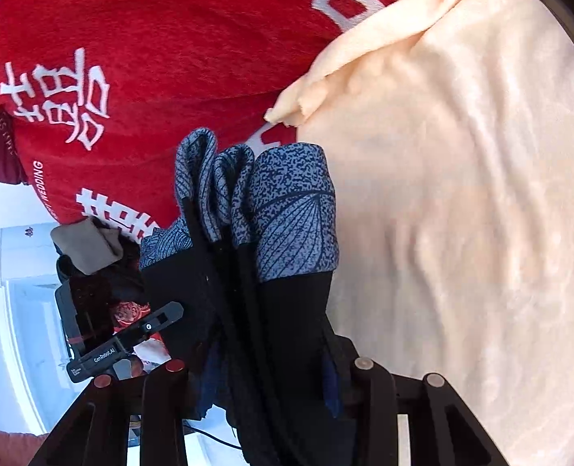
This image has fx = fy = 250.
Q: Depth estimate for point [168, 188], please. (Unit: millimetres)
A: 497
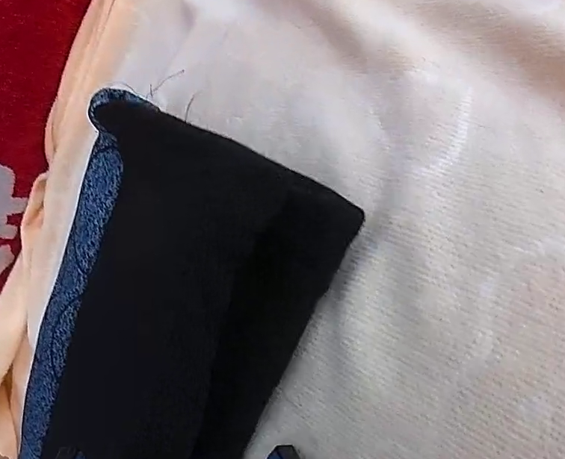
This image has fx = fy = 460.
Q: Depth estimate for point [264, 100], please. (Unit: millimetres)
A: 163
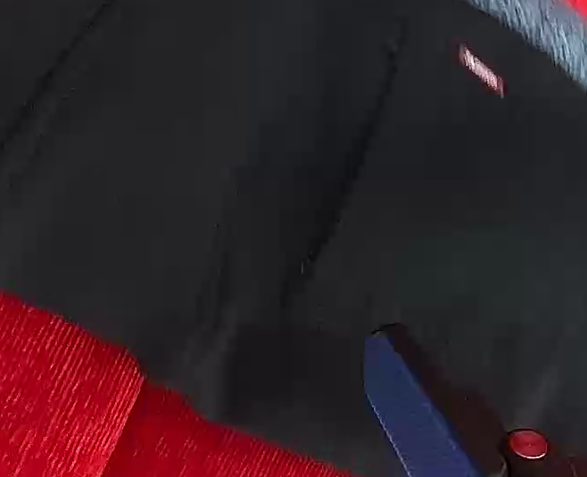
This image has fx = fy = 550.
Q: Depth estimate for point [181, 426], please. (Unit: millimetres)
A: 156
